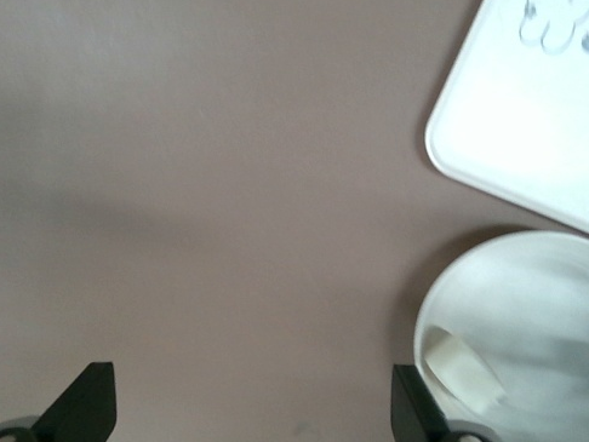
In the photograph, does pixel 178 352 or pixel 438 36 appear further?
pixel 178 352

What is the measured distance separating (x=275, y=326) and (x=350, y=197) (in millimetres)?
138

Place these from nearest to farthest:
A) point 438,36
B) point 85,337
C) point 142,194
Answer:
point 438,36 → point 142,194 → point 85,337

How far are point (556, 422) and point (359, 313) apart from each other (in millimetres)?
207

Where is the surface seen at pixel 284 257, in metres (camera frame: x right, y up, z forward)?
(-0.010, -0.033, 0.425)

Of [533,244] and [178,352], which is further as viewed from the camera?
[178,352]

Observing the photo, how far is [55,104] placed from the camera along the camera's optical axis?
40.3 cm

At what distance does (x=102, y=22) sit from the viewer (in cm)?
38.8

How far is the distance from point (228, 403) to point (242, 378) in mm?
31

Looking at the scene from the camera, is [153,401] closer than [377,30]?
No

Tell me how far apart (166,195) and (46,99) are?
133 millimetres

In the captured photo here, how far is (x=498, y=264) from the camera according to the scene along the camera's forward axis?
1.366ft

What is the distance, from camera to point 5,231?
0.427m

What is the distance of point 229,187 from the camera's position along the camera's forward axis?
41.4 centimetres

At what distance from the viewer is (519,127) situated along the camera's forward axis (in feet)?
1.293

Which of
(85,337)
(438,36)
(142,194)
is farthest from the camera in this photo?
(85,337)

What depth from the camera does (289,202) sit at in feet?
1.362

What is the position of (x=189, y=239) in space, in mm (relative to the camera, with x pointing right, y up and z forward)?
(-95, -16, 424)

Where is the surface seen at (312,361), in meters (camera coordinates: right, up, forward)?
(0.016, -0.132, 0.445)

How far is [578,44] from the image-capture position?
0.379 meters

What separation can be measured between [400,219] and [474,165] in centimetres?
7.7

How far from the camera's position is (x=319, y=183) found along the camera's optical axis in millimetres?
411

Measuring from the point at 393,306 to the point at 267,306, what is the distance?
0.379ft
